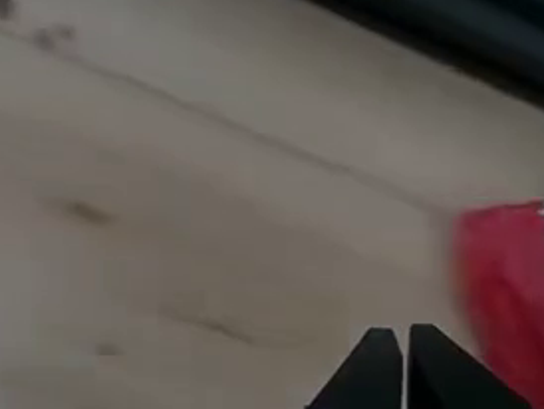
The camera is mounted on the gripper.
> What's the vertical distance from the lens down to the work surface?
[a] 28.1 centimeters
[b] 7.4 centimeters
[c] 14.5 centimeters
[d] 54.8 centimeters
[c]
